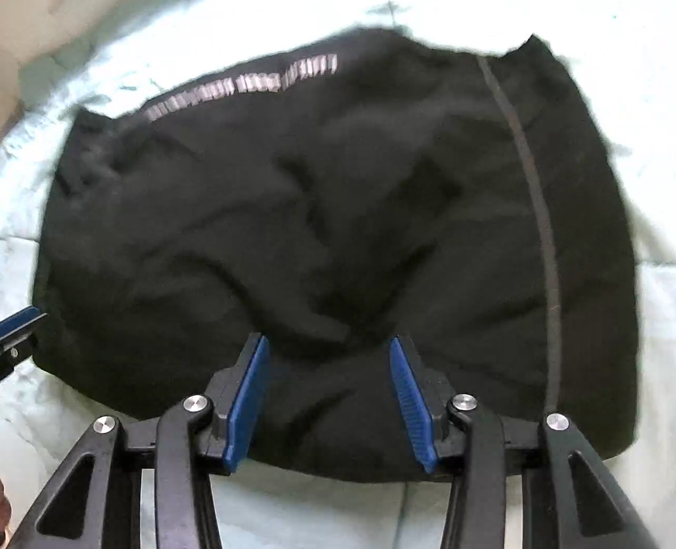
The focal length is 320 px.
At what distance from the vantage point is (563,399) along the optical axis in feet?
0.432

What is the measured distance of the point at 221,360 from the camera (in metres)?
0.154

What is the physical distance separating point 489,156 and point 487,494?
7.11 inches

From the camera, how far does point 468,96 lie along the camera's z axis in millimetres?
186

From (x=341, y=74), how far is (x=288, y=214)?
0.326 feet

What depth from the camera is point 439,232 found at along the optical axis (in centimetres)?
16.8

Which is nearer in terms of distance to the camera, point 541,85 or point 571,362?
point 571,362

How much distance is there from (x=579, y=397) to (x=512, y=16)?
354mm

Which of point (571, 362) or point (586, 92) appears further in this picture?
point (586, 92)

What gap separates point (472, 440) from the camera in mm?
64

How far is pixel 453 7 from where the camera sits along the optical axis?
24.9 cm

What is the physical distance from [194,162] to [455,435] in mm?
195

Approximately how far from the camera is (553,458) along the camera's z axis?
0.054m

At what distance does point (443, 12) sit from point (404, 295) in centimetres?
31.6

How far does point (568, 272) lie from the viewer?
152 millimetres

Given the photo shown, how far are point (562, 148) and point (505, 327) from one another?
133 millimetres

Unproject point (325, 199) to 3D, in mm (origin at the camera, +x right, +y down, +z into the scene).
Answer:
(-6, -38, 163)

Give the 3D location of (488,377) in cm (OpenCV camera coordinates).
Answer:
(7.4, 5.1, 14.3)

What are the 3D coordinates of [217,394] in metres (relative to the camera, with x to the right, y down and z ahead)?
(-0.033, 0.033, 0.081)

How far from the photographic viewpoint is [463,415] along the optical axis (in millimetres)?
73

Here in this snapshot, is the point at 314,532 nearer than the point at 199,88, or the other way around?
the point at 314,532
